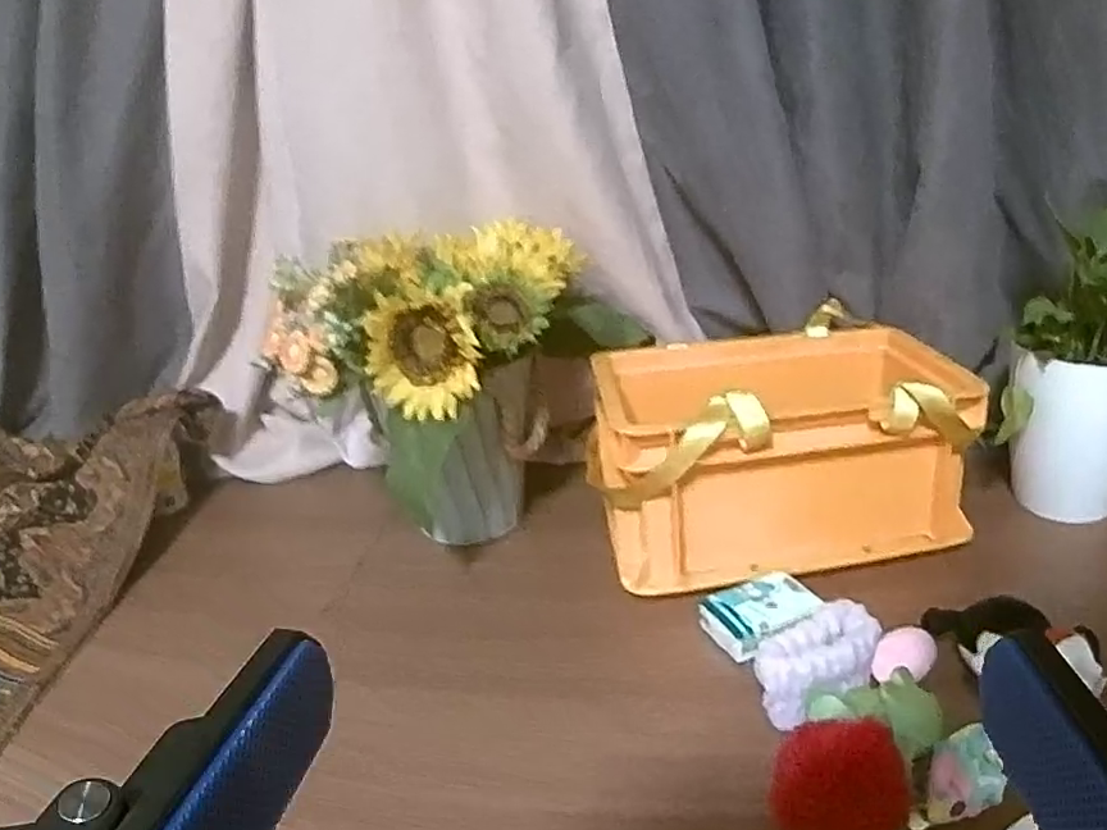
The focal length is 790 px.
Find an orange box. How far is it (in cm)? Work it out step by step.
Pixel: (739, 456)
Edges: (594, 477), (970, 440)
Span in pixels = sqrt((970 - 594)^2 + (477 - 440)^2) = 378 px
Actual span: about 28.5 cm
Distance = focal length * actual span / span in pixels = 790 * 28.5 / 378 = 59.6 cm
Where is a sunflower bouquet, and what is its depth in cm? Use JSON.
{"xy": [405, 318], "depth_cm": 53.5}
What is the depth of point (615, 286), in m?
0.740
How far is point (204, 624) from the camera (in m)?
0.555
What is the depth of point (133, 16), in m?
0.624
